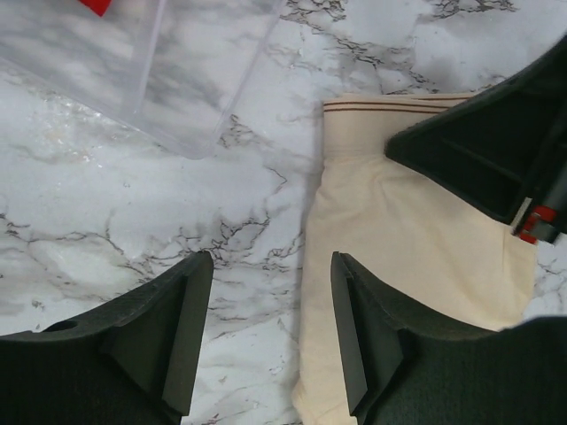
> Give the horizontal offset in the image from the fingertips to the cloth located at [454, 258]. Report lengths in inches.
Right 5.1 inches.
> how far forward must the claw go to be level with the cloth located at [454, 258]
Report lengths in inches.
2.3 inches.
